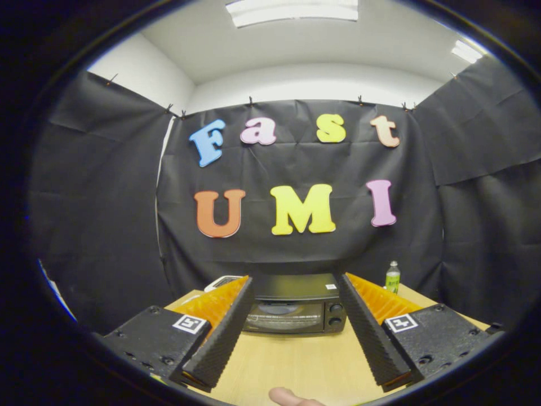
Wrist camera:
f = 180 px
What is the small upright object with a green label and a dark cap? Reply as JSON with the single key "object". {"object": "bottle"}
Quick one: the small green-labelled bottle at pixel [393, 277] or the surface at [309, 206], which is farther out from the camera? the surface at [309, 206]
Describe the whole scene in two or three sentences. A fisheye view shows two gripper fingers reaching over a light wooden tabletop, with a dark appliance and a bottle further back. Behind them, black cloth hangs around the area, with colourful letters spread across it in two rows. White walls and ceiling lights are visible above the cloth, and part of a hand shows at the bottom edge.
What's the depth of the surface at [302, 81] in this frame? [centimetres] No need to be exact. 129 cm
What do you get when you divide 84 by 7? Dividing 84 by 7 gives 12.
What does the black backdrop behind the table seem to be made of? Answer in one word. Fabric
